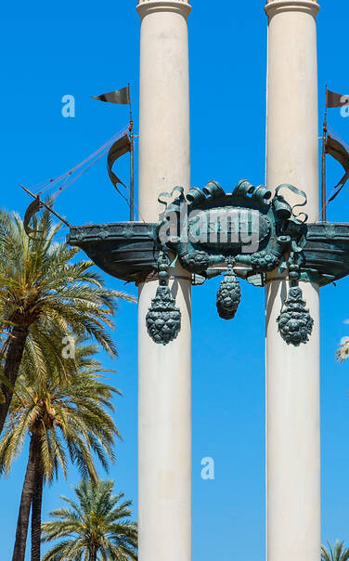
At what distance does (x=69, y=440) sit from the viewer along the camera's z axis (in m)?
54.4

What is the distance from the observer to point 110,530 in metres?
75.0

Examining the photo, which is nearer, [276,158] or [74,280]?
[276,158]

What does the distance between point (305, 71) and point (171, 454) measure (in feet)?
22.6

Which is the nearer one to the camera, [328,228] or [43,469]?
[328,228]

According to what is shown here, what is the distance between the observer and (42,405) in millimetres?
53616

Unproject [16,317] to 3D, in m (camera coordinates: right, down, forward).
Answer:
(-4.24, 0.98, 45.88)

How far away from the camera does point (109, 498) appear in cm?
7625

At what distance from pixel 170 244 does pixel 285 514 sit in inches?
188

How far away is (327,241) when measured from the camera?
2831 cm

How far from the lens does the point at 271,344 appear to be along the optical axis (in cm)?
2820

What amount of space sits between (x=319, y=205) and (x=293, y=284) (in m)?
1.57

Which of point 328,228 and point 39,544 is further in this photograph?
point 39,544

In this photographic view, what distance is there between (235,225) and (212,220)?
1.35 feet

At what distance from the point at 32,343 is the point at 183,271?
19758 mm

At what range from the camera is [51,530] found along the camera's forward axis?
74934 mm

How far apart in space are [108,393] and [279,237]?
90.4ft

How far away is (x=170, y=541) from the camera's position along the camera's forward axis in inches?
1080

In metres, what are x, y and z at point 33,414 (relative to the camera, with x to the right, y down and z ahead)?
(-4.39, 4.19, 53.50)

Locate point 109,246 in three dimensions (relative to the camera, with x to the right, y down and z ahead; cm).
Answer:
(-109, -56, 2849)

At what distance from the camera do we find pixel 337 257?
2839 cm
